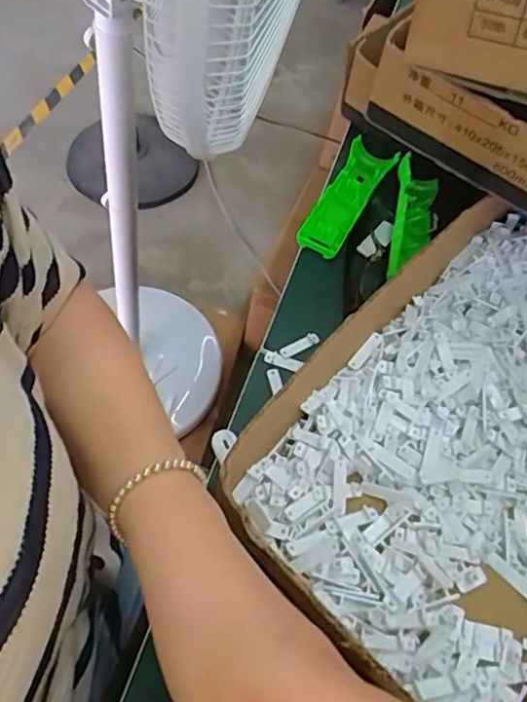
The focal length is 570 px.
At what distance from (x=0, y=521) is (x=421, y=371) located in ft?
1.045

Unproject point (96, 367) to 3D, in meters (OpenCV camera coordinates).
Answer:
(-0.100, 0.008, 0.341)

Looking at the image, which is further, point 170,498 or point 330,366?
point 330,366

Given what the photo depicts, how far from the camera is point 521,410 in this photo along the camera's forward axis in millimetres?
443

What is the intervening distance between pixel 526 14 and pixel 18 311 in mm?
372

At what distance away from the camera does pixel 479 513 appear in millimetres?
414

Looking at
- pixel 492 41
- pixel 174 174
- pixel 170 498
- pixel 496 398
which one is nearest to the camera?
pixel 170 498

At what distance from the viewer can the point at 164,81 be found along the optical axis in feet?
1.072

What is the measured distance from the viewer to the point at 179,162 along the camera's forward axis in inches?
57.36

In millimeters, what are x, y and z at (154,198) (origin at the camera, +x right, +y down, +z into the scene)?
(-288, -406, 1450)

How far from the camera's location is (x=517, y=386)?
457 millimetres

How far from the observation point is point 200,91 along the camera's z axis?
32.4cm

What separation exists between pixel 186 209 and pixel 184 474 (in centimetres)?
123.0

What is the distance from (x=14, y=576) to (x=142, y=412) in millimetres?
125

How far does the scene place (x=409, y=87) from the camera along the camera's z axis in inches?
18.18

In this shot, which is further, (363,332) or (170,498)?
(363,332)

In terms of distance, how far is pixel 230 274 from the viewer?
142.1 centimetres

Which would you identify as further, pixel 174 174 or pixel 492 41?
pixel 174 174

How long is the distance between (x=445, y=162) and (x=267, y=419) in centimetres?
28.7

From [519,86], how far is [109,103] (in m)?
0.424

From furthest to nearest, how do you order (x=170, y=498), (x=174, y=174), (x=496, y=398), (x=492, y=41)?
(x=174, y=174) > (x=496, y=398) > (x=492, y=41) > (x=170, y=498)

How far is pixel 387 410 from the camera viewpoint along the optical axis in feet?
1.393

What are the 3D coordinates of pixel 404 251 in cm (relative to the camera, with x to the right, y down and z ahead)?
(13.3, -9.6, 53.0)
